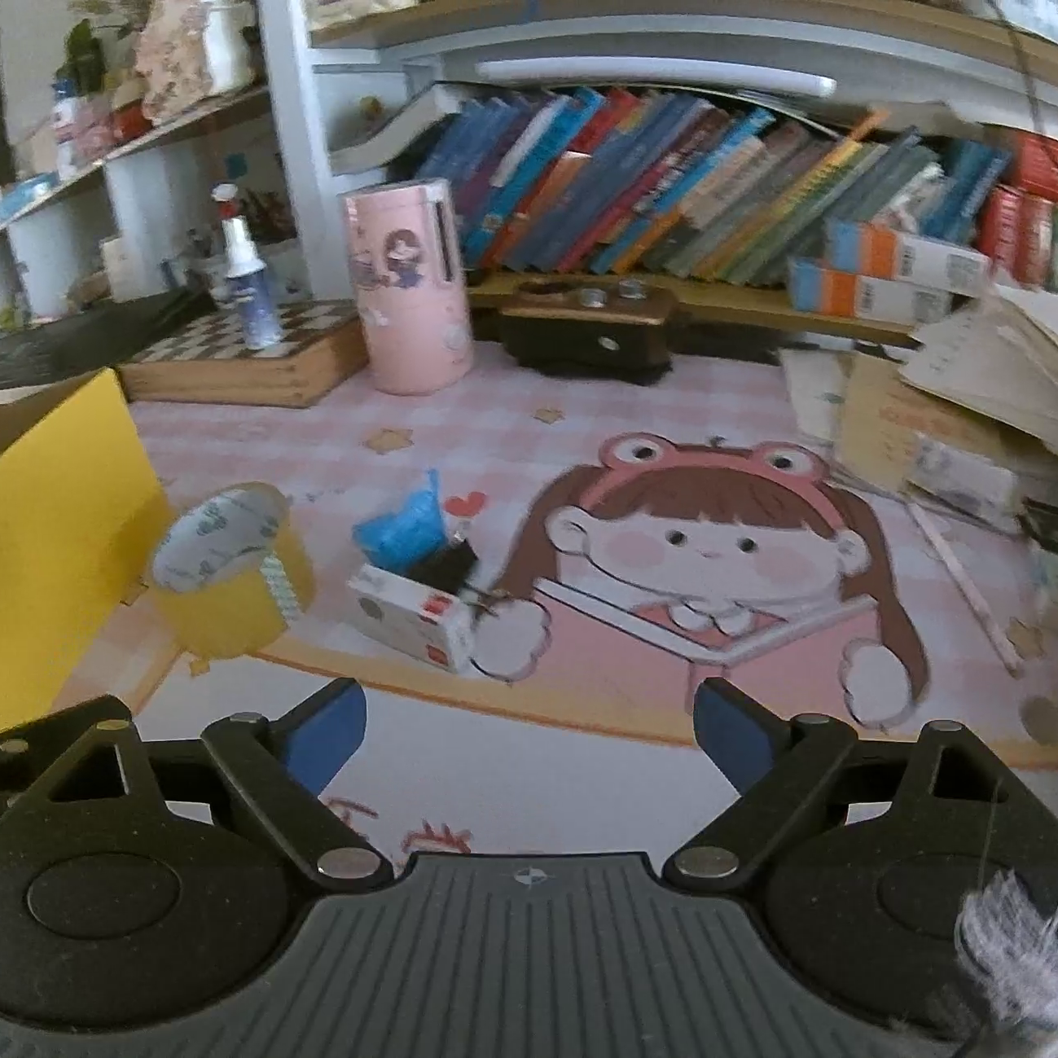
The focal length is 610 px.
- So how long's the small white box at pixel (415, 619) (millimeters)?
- 54 mm
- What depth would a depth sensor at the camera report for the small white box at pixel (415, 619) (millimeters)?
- 238 mm
